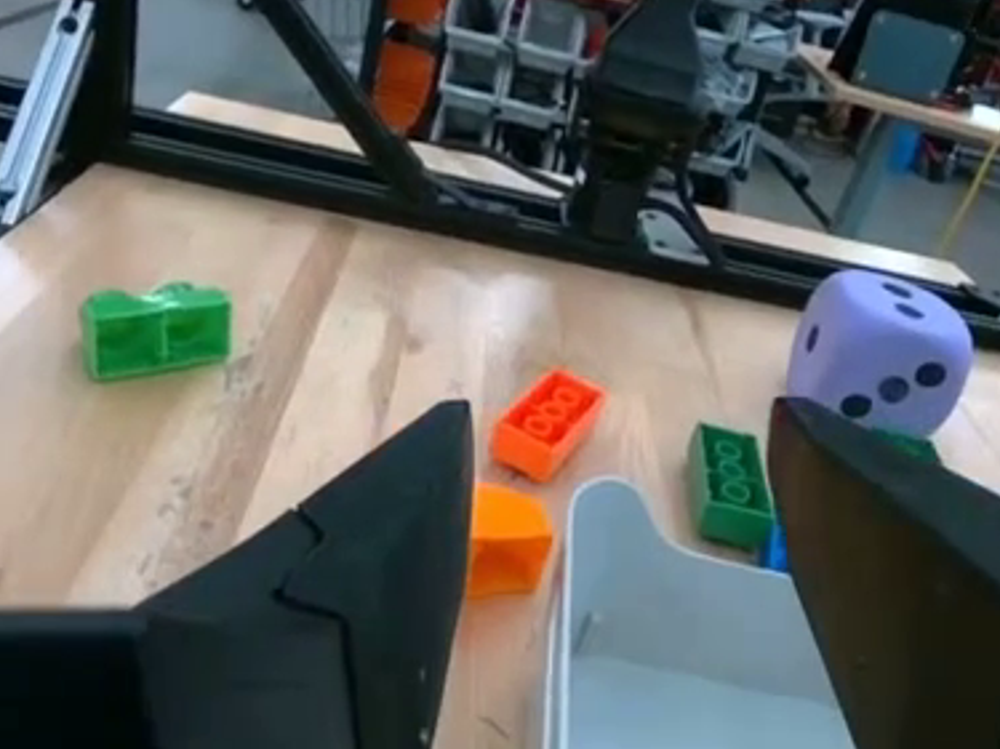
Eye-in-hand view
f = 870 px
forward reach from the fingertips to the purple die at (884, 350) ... 34 cm
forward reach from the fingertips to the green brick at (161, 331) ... 27 cm
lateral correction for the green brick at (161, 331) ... left
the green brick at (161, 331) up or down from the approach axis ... down
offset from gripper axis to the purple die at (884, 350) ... 18 cm to the right / 15 cm down
